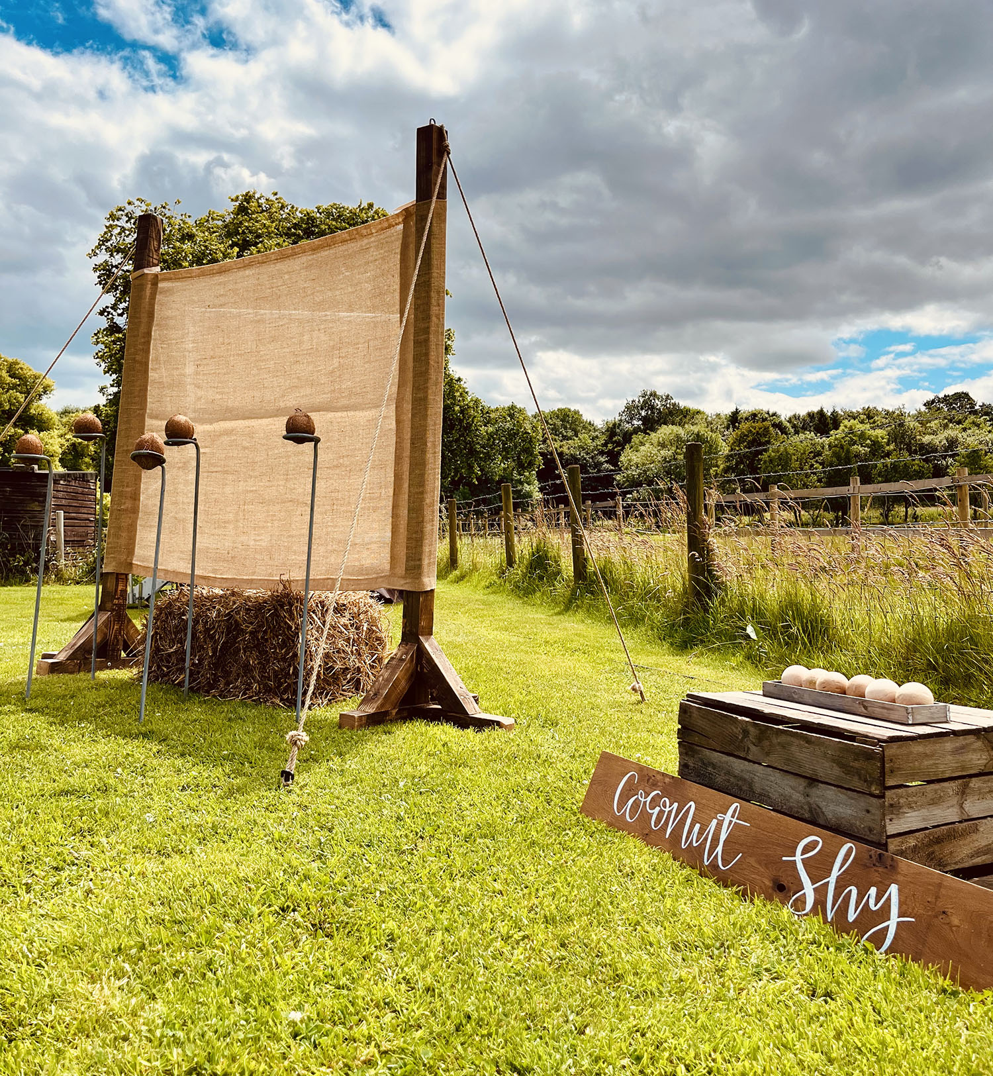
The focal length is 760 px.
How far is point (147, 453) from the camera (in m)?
3.96
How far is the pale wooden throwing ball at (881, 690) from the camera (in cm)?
224.8
